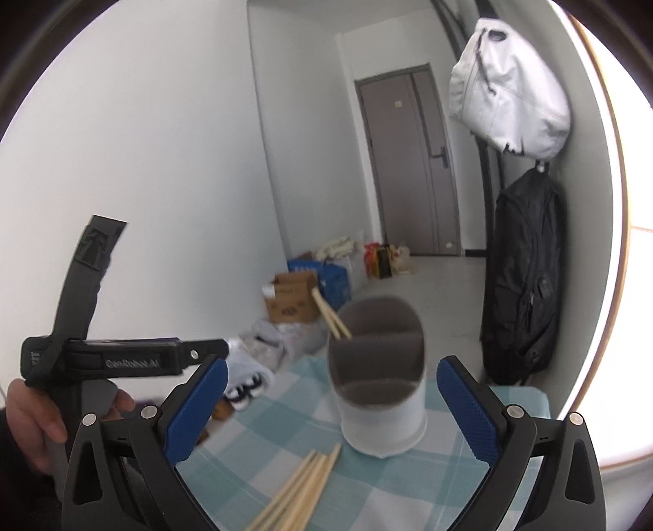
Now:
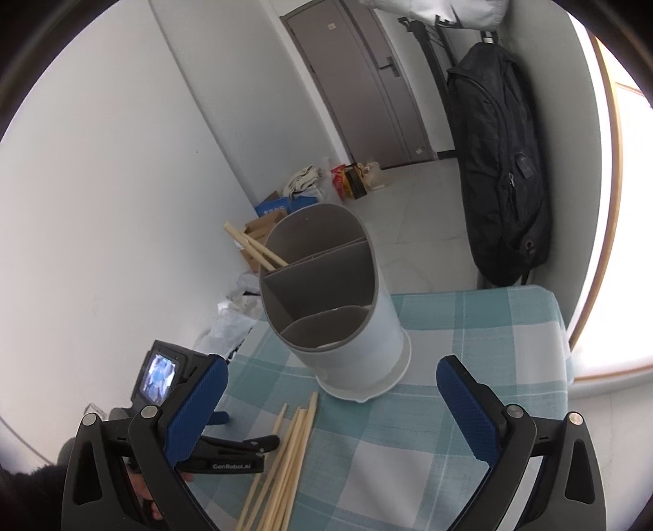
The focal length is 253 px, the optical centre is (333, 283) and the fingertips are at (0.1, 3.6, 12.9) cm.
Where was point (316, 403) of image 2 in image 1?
[339, 452]
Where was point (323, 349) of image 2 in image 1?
[372, 409]
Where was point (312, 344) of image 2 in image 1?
[362, 402]
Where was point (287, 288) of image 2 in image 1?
[347, 355]
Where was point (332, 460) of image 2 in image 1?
[346, 500]
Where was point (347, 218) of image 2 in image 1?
[408, 313]
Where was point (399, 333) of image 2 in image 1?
[422, 408]
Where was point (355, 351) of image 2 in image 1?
[391, 415]
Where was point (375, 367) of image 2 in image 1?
[399, 432]
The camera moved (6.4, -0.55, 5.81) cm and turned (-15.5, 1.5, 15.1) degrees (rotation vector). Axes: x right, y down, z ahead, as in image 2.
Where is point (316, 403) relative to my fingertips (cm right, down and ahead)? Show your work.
Match in image 1: (339, 452)
Lens distortion: too large to triangulate
Depth ≈ 26.5 cm
Right of the camera ≈ -1.9 cm
Down from the camera ≈ 13.7 cm
From the fingertips = (right, down, depth) - fingertips = (-1.9, 13.7, 26.5) - (0.1, 3.6, 12.9) = (-2.0, 10.1, 13.6) cm
Between the fingers? no
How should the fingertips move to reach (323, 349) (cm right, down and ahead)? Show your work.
Match in image 1: (372, 409)
Lens distortion: too large to triangulate
Depth ≈ 19.2 cm
Right of the camera ≈ -0.7 cm
Down from the camera ≈ 5.2 cm
From the fingertips = (right, down, depth) - fingertips = (-0.7, 5.2, 19.2) - (0.1, 3.6, 12.9) = (-0.8, 1.6, 6.3) cm
Between the fingers? no
